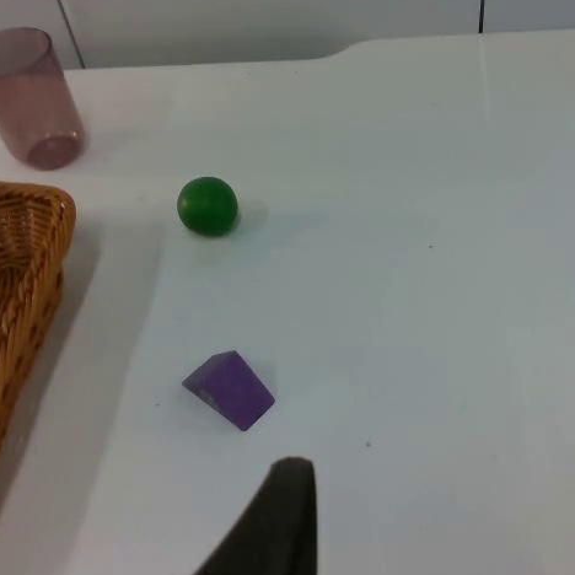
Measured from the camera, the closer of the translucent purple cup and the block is the block.
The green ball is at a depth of 0.558 metres.
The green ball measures 0.044 metres across.
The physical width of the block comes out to 0.033 metres.
